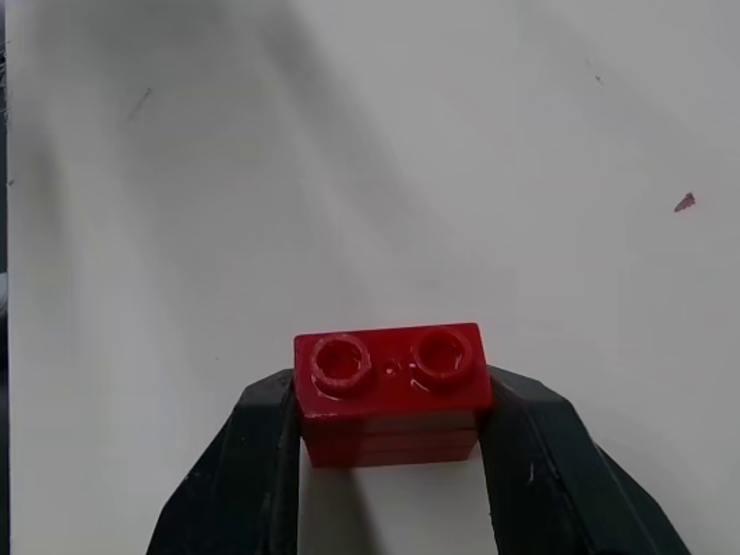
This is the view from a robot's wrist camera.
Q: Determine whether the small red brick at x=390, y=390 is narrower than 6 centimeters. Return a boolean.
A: True
